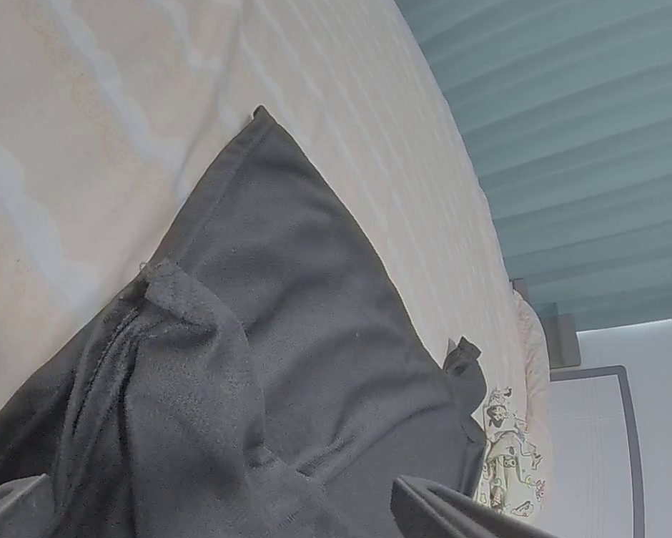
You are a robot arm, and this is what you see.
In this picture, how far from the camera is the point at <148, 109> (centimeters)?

16.9

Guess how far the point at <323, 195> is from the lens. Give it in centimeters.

28.2

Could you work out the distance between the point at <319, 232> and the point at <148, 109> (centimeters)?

14.2

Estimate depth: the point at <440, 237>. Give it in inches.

24.6

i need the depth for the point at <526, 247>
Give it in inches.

70.1

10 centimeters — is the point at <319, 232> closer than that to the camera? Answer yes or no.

No.

